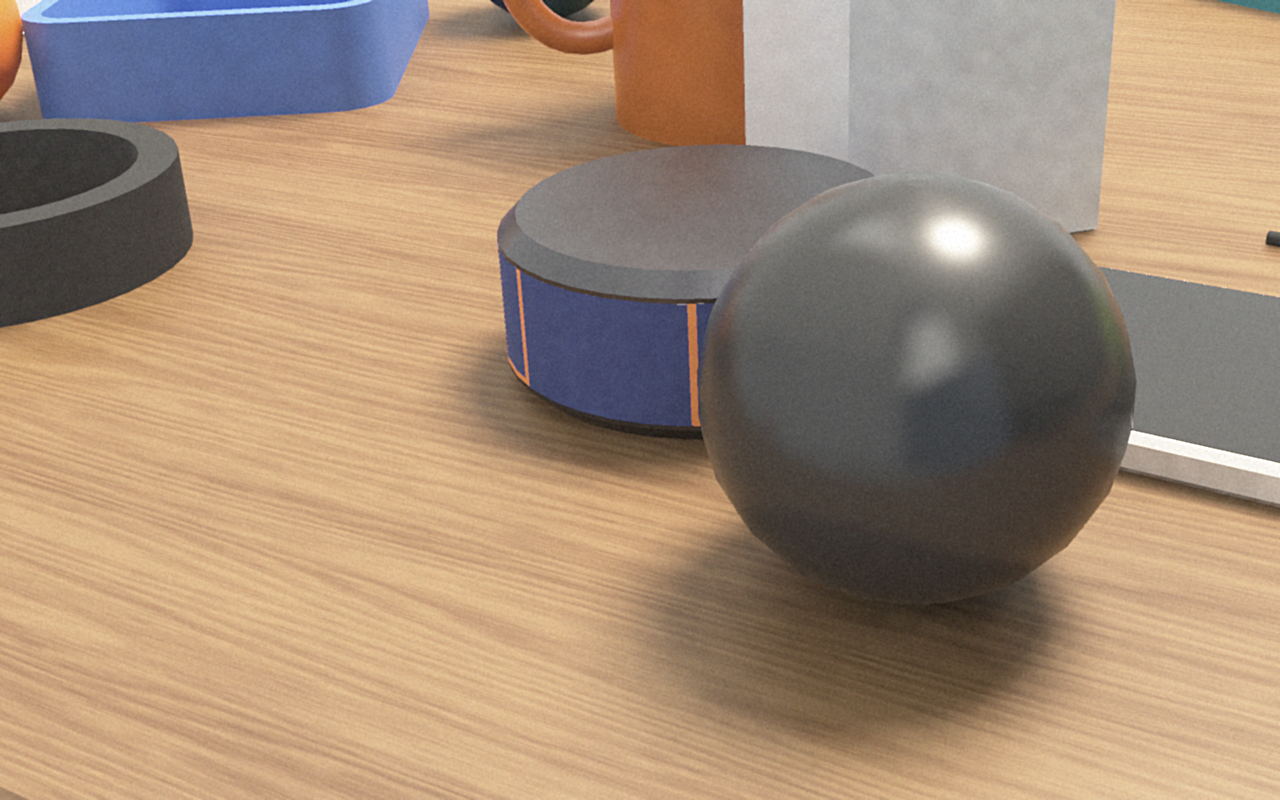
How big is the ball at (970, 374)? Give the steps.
Actual size ≈ 6.4 cm
Edge pixels: (704, 441), (1128, 335)
Size in the image = √((1128 - 704)² + (441 - 335)²) = 437 px
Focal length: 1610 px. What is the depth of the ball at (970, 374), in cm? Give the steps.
Distance from the camera = focal length × actual size / size in the image = 1610 × 6.4 / 437 = 23.6 cm
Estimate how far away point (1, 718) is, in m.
0.241
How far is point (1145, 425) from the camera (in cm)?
29.0
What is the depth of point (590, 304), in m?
0.301
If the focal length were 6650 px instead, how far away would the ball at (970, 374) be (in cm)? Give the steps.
Distance from the camera = focal length × actual size / size in the image = 6650 × 6.4 / 437 = 97.4 cm
